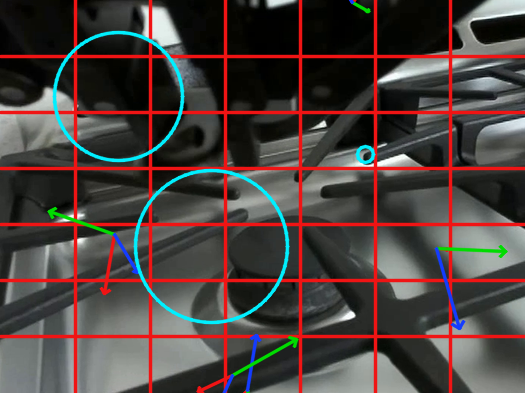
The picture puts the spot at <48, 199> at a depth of 36.9 centimetres.
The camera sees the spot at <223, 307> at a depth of 29.7 centimetres.
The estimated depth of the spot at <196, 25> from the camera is 9.3 centimetres.
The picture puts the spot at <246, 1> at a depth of 10.3 centimetres.
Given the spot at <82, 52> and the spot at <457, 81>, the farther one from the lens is the spot at <457, 81>.
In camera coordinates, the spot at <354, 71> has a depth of 11.0 centimetres.
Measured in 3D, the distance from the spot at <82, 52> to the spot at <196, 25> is 2.3 centimetres.
